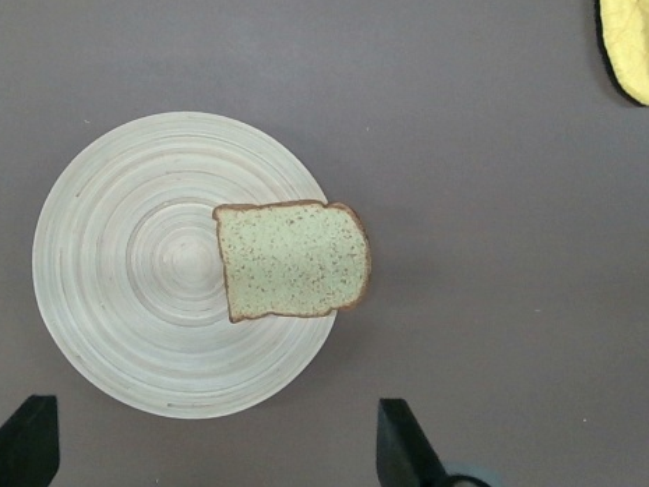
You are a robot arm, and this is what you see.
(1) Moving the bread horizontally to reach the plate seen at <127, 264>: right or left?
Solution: left
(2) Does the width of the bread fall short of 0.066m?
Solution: no
